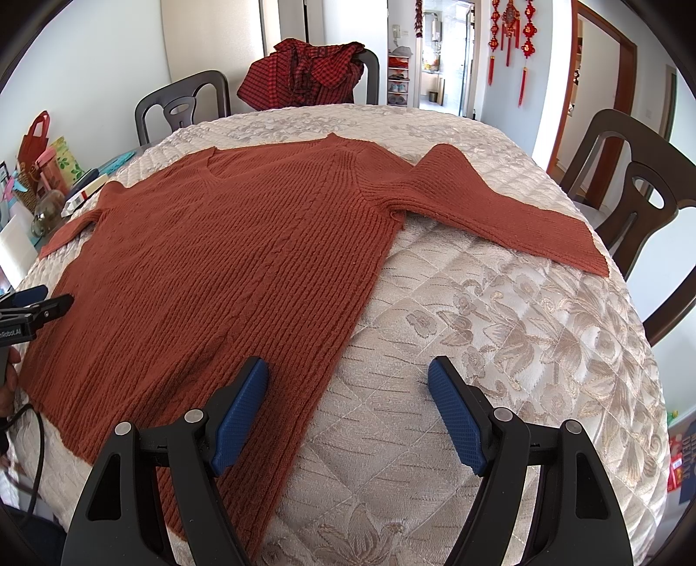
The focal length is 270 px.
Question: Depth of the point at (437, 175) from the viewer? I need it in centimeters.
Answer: 17.5

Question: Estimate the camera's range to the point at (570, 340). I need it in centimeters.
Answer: 11.4

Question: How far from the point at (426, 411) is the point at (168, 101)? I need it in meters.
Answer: 1.037

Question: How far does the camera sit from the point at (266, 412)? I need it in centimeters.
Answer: 9.7

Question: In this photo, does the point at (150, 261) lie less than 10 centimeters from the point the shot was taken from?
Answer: No

